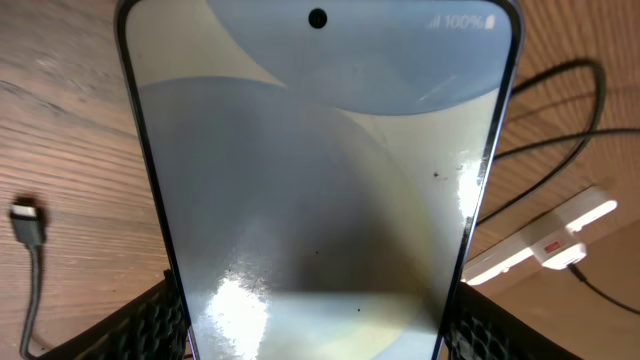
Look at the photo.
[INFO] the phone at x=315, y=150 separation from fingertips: 1.9 inches
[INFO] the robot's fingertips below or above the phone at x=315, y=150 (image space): below
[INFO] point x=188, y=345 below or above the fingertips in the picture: below
